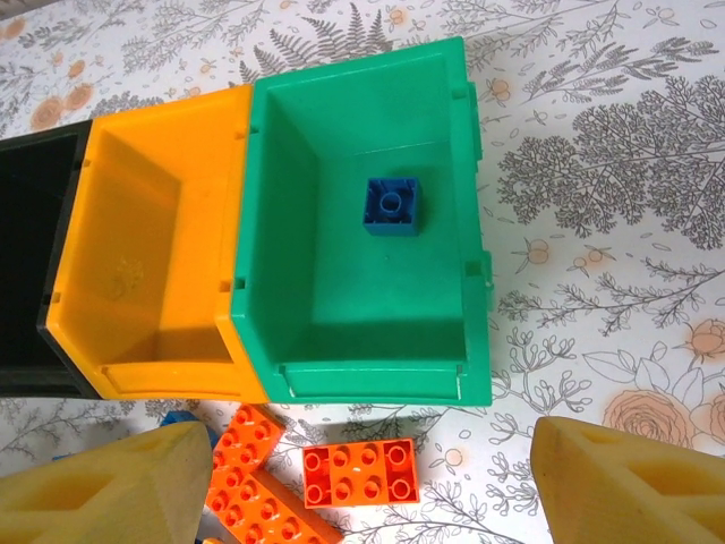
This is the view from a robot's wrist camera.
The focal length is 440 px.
Direction to move the gripper sideways, away from the yellow-orange bin located at (142, 297): right.
To place the small blue brick located at (393, 197) at the yellow-orange bin located at (142, 297), the robot would have to move it horizontally to the left in the image.
Vertical direction of the yellow-orange bin located at (142, 297) from the small blue brick located at (393, 197) in the frame: down
